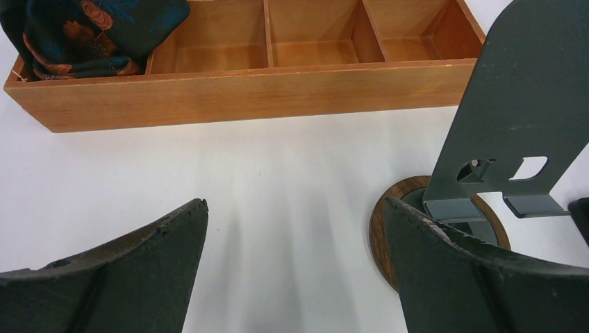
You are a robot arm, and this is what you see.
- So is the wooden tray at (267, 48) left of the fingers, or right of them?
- Left.
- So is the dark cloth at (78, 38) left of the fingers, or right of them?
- Left.
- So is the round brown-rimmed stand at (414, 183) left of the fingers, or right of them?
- Right.
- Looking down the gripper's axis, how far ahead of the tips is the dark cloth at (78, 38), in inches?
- 4.9 inches.
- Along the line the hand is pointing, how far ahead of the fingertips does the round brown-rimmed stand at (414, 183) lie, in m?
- 0.049 meters.
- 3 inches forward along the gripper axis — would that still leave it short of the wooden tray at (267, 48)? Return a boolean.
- True
